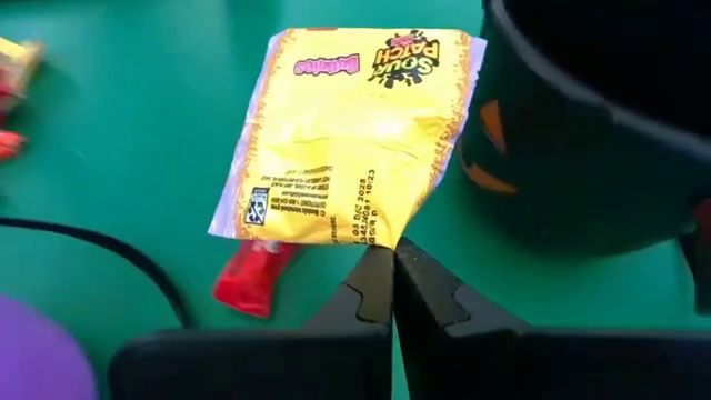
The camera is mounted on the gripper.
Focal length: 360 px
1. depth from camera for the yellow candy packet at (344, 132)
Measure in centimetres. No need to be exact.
about 11 centimetres
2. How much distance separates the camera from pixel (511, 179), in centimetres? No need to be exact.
about 20 centimetres
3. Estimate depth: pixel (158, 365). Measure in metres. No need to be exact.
about 0.03 metres
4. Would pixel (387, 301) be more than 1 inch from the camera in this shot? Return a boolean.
true
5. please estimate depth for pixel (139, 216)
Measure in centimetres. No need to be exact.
about 25 centimetres
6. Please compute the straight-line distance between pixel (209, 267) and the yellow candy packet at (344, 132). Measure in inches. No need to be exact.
about 7 inches
